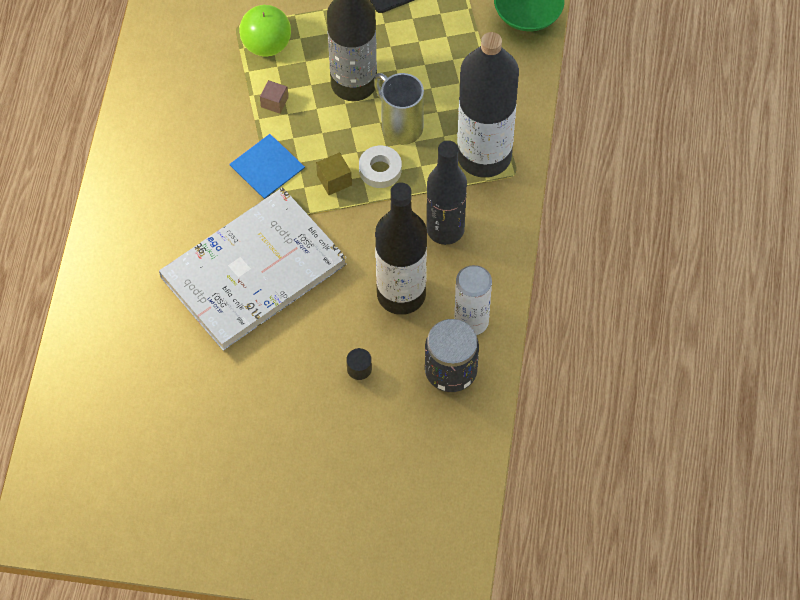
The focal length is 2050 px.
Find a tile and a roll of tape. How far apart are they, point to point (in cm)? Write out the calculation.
Tile: at (267, 166), depth ≈ 326.4 cm
Roll of tape: at (384, 176), depth ≈ 323.7 cm
Offset in the image plane ≈ 18.7 cm
Depth offset = 326.4 - 323.7 = 2.7 cm
Straight-line distance = √(offset in the image plane² + depth offset²) = √(18.7² + 2.7²) = 18.9 cm
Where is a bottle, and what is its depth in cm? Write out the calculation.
Position in the image: (487, 108)
Opposite edges: (459, 103), (515, 106)
Span in the image = √((515 - 459)² + (106 - 103)²) = 56 px
Actual span ≈ 8.5 cm
Distance = focal length × actual span / span in the image = 2050 × 8.5 / 56 = 311.2 cm
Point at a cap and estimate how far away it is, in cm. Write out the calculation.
Position in the image: (359, 364)
Opposite edges: (359, 348), (359, 379)
Span in the image = 379 - 348 = 31 px
Actual span ≈ 4.6 cm
Distance = focal length × actual span / span in the image = 2050 × 4.6 / 31 = 304.2 cm
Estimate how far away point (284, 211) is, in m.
3.20
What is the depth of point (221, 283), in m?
3.14
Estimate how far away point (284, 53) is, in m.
3.37
